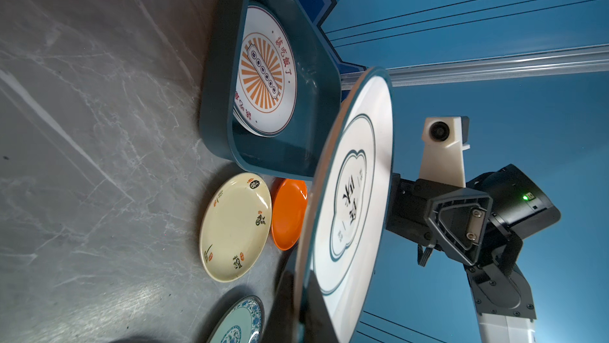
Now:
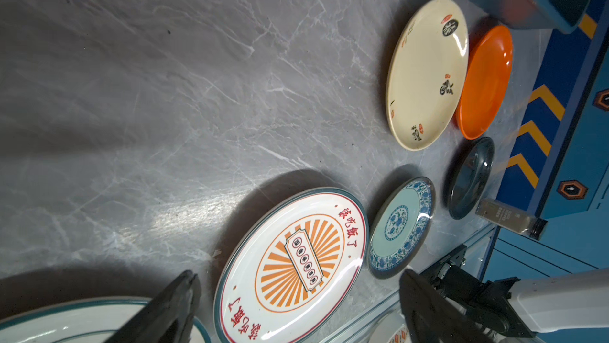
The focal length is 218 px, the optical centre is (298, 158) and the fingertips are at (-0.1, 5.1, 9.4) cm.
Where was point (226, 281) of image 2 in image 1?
out of view
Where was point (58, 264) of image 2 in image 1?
out of view
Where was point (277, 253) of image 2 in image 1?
out of view
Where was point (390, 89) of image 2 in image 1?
[202, 239]
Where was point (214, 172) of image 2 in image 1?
out of view
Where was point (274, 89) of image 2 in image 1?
[63, 282]
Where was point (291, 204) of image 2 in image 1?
out of view
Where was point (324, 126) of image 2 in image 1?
[132, 292]
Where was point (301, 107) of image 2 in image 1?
[101, 285]
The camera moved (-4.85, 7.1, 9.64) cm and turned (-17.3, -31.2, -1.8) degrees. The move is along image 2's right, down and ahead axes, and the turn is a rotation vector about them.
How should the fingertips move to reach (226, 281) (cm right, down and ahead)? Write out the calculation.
Match in image 1: out of view, so can't triangulate
Estimated depth ≈ 17.6 cm
Right of the camera ≈ -5.8 cm
Down from the camera ≈ 9.3 cm
From the fingertips = (right, down, depth) − fingertips = (-5.8, 9.3, 17.6) − (-0.1, 5.1, 9.4) = (-5.7, 4.2, 8.2) cm
Between the fingers? no
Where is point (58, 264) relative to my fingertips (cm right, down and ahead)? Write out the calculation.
Match in image 1: out of view, so can't triangulate
Estimated depth ≈ 12.9 cm
Right of the camera ≈ -14.3 cm
Down from the camera ≈ 5.9 cm
From the fingertips = (right, down, depth) − fingertips = (-14.3, 5.9, 12.9) − (-0.1, 5.1, 9.4) = (-14.2, 0.8, 3.5) cm
Between the fingers? no
